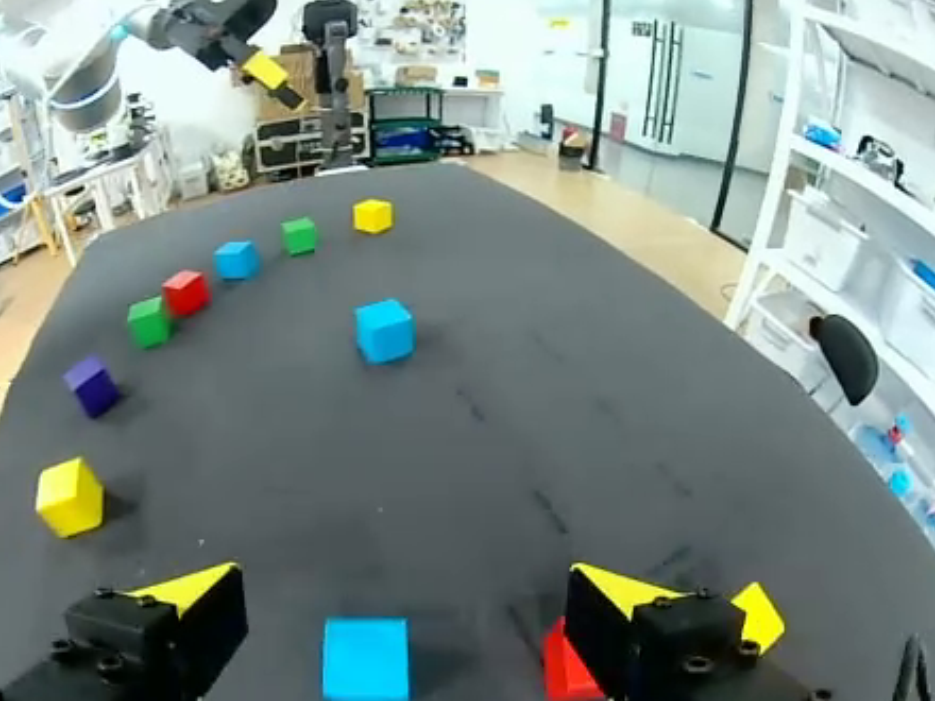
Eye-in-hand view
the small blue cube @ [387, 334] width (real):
1.5 inches
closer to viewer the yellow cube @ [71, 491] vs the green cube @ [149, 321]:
the yellow cube
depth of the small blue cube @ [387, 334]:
11.7 inches
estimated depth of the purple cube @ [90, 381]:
10.1 inches
